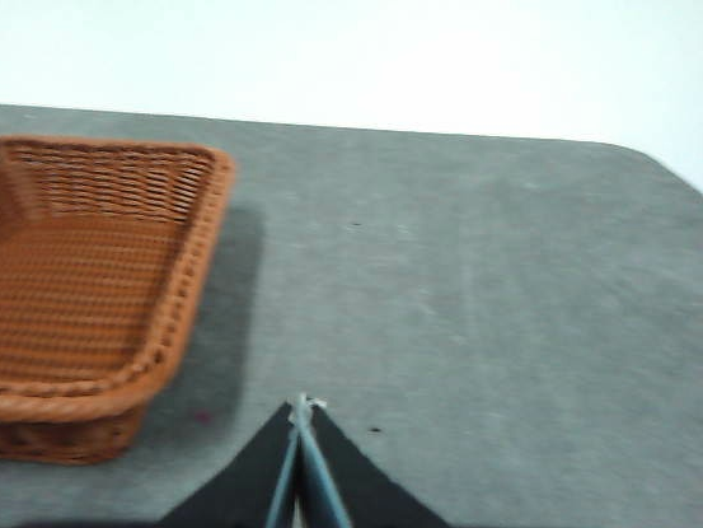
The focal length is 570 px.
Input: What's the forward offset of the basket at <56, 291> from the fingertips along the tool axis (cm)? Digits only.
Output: 22.7
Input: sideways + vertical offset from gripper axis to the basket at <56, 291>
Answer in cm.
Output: 15.7 left, 5.2 down
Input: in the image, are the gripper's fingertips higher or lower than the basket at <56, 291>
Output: lower
